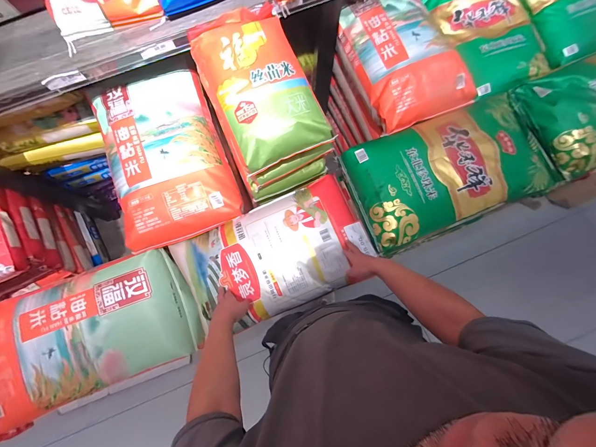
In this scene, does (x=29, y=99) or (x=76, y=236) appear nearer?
(x=29, y=99)

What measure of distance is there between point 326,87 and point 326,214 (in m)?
0.770

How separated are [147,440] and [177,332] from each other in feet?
4.756

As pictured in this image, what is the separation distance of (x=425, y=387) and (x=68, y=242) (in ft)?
5.224

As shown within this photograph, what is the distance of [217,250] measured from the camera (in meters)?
0.841

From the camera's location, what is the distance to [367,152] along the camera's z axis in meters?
0.881

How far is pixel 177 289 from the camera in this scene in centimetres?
89.1

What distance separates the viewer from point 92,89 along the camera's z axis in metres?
0.894

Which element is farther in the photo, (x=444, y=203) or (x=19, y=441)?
(x=19, y=441)

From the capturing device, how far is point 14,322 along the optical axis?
78.4 centimetres

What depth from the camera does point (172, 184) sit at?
2.709 feet

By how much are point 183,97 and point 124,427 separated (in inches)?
78.25

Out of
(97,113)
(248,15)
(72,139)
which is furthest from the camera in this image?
(72,139)

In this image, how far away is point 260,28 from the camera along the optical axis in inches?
29.68

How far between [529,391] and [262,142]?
70.2cm

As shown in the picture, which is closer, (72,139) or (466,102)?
(466,102)

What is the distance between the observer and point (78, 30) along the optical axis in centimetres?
72.8

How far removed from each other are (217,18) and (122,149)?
480mm

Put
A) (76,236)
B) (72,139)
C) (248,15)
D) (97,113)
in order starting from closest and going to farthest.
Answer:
(248,15) < (97,113) < (72,139) < (76,236)

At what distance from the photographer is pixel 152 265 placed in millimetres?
850

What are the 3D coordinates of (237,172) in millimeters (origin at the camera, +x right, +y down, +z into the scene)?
(-225, -187, 984)

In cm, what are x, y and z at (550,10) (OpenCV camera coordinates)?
(96.0, -80.6, 101.4)

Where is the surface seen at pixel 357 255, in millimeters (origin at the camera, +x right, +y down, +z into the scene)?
(172, 92, 774)
